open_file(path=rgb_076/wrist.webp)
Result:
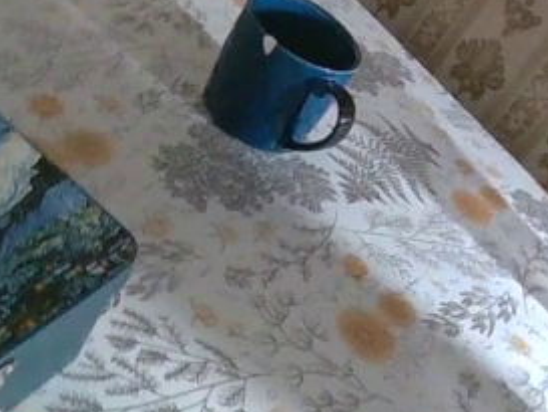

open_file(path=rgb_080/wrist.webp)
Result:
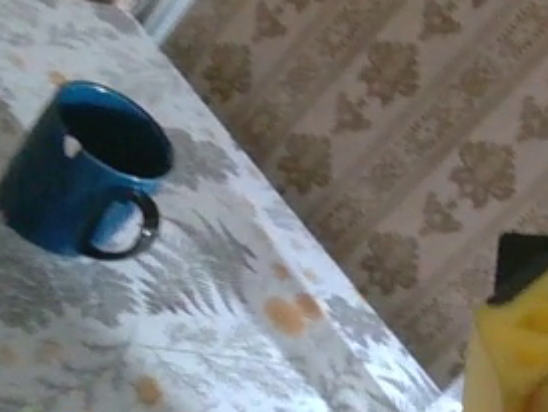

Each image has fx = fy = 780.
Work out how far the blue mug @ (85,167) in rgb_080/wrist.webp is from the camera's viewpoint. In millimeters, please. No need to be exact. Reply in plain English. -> That's 470 mm.
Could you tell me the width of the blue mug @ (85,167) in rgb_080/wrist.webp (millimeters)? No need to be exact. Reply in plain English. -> Looks like 99 mm.
